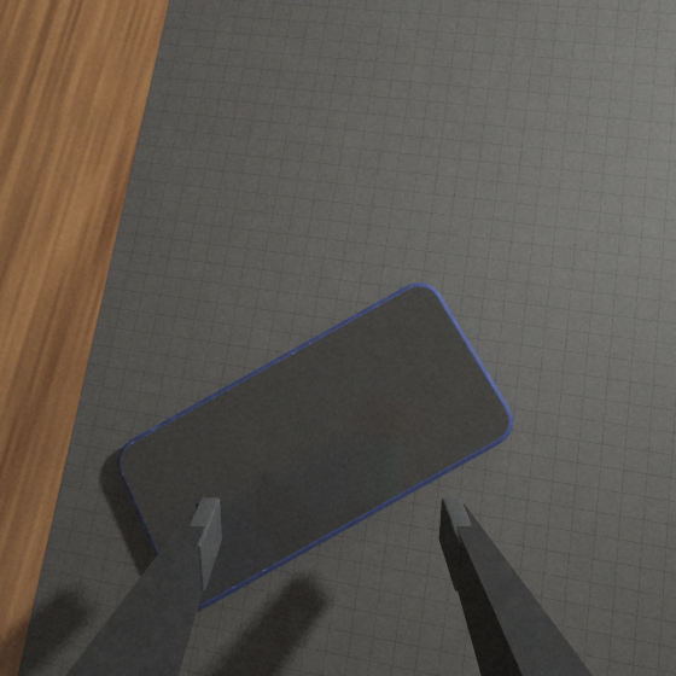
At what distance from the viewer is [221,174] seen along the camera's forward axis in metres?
0.220

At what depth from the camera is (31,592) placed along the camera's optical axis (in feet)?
0.657

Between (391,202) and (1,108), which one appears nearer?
(391,202)

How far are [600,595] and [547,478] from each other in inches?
1.70

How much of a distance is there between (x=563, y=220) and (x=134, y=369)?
183 millimetres

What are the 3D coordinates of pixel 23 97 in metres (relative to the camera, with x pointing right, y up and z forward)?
(-0.144, 0.110, 0.235)

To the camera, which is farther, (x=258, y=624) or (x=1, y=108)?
(x=1, y=108)

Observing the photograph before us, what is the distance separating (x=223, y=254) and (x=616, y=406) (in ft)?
0.540

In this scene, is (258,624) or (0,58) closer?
(258,624)

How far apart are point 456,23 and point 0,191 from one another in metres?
0.213

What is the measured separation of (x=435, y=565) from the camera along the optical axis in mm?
189

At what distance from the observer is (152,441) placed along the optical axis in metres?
0.197

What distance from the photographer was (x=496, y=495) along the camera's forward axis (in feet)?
0.625

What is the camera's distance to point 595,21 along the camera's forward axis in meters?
0.216

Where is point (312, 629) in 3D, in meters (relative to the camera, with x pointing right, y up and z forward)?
(-0.010, -0.107, 0.189)

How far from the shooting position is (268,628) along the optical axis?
19.0cm

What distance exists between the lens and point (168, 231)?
21.8 cm

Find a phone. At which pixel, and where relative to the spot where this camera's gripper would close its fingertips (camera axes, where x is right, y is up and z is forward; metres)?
(320,437), offset (-0.004, 0.018, 0.034)
